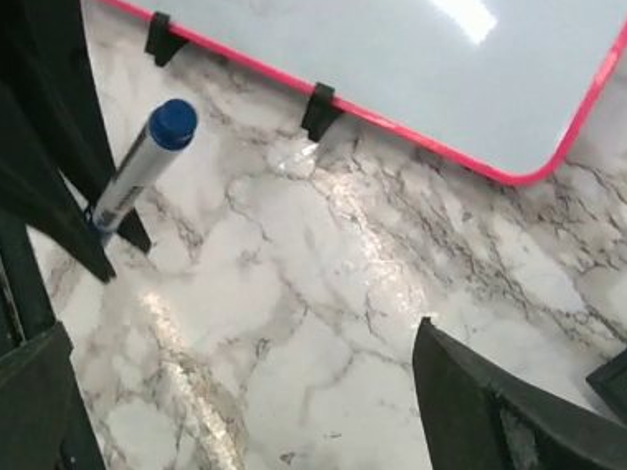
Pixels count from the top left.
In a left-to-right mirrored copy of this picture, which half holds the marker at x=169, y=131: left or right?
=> right
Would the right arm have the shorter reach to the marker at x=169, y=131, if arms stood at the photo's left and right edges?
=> no
